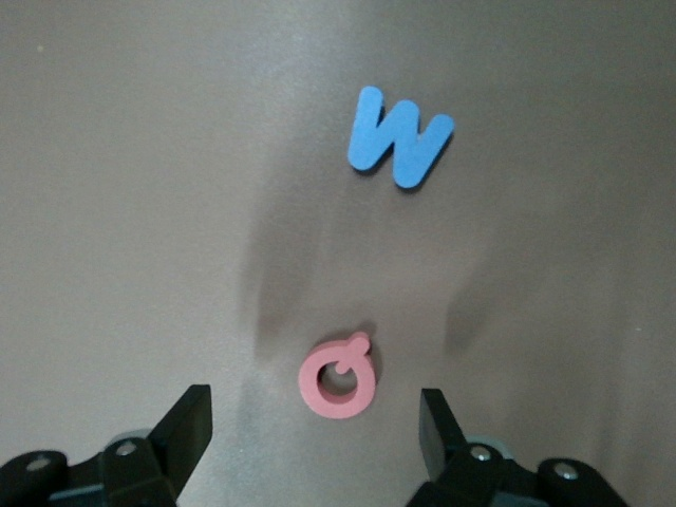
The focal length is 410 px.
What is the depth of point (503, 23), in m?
0.16
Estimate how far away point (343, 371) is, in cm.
17.1
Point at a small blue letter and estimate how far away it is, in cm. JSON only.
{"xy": [416, 150], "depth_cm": 15.8}
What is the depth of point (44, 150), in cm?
17.9
